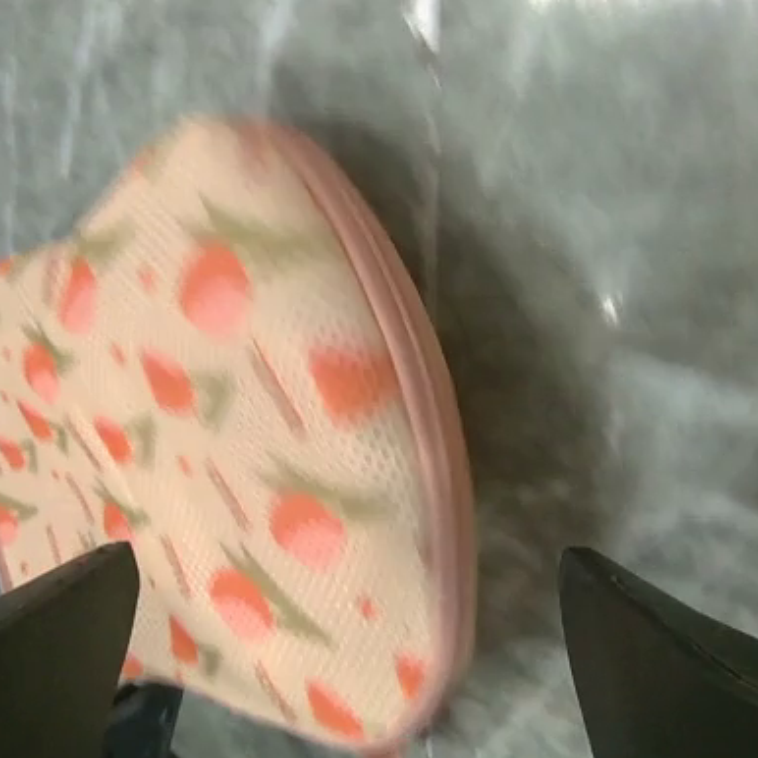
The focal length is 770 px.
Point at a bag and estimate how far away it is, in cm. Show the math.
Location: (205, 381)
Opposite edges: (122, 175), (312, 736)
Size in pixels = sqrt((312 - 122)**2 + (736 - 175)**2) = 592 px
Real size ~ 16.7 cm
Depth = focal length * real size / size in pixels = 770 * 16.7 / 592 = 21.7 cm
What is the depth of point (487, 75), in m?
0.160
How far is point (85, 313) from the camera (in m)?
0.239
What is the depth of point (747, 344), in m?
0.144
